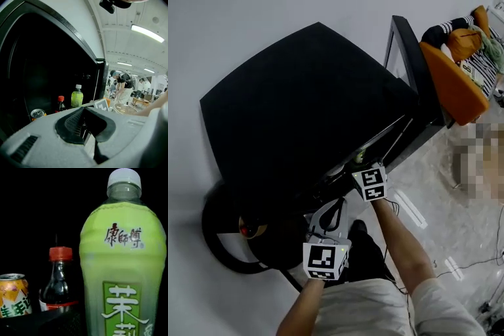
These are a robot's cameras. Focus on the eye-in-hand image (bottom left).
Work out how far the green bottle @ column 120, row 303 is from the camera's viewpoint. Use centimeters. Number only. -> 5.6
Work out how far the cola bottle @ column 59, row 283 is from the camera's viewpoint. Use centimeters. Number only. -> 11.5
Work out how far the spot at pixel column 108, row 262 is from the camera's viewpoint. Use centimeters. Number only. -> 6.2
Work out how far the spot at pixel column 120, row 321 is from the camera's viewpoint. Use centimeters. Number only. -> 5.5
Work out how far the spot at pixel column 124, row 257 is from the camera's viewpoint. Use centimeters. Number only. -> 5.7
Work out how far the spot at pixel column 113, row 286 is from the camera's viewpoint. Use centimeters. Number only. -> 5.9
